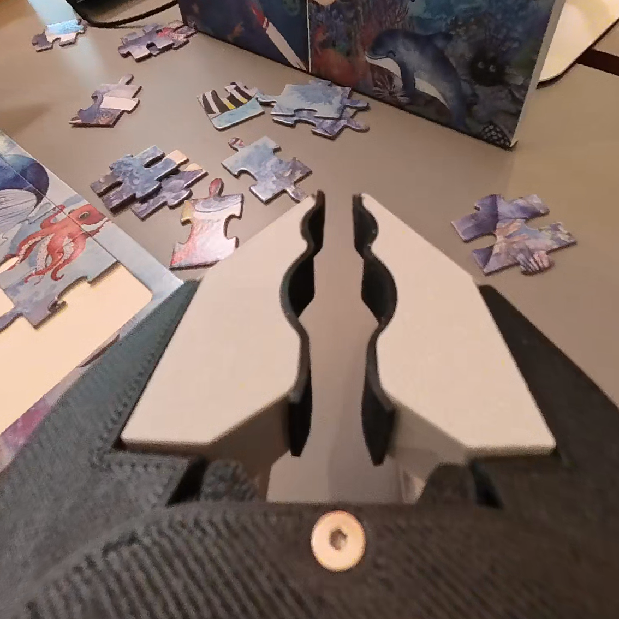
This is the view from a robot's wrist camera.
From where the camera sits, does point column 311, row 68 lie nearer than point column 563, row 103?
no
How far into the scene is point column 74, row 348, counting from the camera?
About 21.5cm.
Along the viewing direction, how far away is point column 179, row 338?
Around 8.4cm.
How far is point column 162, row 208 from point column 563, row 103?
My estimate is 24.5cm.
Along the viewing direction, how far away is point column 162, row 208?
Roughly 25.3cm from the viewpoint.
